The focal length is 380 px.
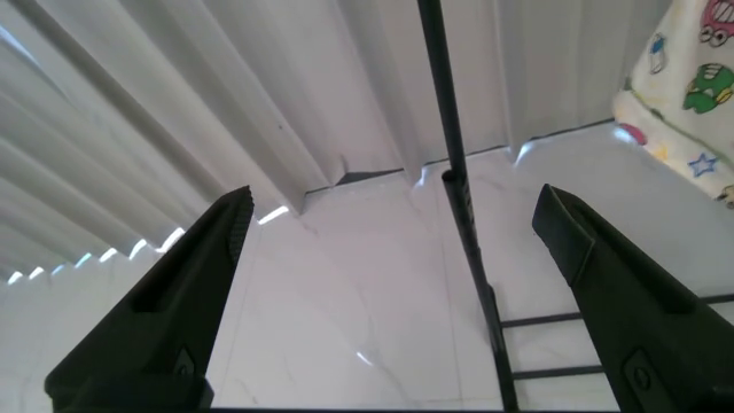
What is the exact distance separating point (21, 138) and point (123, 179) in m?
0.351

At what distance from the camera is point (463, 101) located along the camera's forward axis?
51.79 inches

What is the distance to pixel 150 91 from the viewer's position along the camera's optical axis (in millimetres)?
1199

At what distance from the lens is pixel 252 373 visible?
4.067 ft

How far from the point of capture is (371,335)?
3.904ft

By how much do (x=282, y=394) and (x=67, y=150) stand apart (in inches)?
47.64

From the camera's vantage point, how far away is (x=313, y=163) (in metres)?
1.536

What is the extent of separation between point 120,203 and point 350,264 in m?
1.047

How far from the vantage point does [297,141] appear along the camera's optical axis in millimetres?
1455

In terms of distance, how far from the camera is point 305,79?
1.266 meters

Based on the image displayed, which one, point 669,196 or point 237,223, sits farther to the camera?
point 669,196

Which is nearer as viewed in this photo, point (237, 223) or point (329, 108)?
point (237, 223)

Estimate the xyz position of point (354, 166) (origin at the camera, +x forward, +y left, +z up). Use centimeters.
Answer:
(158.0, 3.9, 17.8)

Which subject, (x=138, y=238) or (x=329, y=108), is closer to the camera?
(x=329, y=108)

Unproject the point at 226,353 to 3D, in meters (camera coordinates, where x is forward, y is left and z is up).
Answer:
(1.317, 0.489, -0.514)

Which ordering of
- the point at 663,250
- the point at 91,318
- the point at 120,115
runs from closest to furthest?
the point at 663,250, the point at 120,115, the point at 91,318

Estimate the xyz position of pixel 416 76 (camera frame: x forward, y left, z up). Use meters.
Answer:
(1.250, -0.177, 0.446)

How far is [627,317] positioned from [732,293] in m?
1.167

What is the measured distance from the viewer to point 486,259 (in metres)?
1.204

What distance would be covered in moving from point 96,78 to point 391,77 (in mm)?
951

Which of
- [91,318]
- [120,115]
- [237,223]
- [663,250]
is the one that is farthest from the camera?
[91,318]

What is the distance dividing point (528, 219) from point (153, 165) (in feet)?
4.409

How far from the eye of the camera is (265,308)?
1383 millimetres
